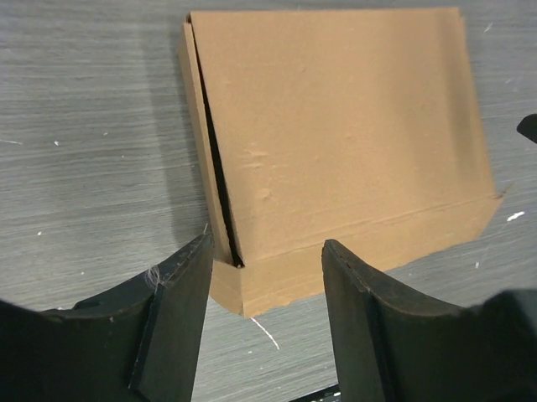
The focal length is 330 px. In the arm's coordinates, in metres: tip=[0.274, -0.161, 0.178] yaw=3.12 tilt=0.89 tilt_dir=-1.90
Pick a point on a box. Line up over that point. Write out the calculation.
Box: at (336, 121)
Spot straight below the gripper: (217, 218)
Gap right in the image ≈ 0.093 m
Gap up in the image ≈ 0.076 m
Image right, in the arm's axes = (cos(yaw), sin(yaw)) = (cos(3.12), sin(3.12)) = (-1.000, 0.022)
Image up, in the arm's axes = (-sin(yaw), cos(yaw)) = (-0.022, -1.000)
Move = gap right · image right + gap up · image up = 0.093 · (-1.000, 0.022) + 0.076 · (-0.022, -1.000) = (-0.095, -0.074) m
Target = tip + move = (0.274, -0.161) + (-0.095, -0.074) = (0.179, -0.235) m
Length of the move = √((-0.095)² + (-0.074)²) = 0.120 m
Lined up already (within 0.02 m)? 0.120 ≥ 0.02, so no
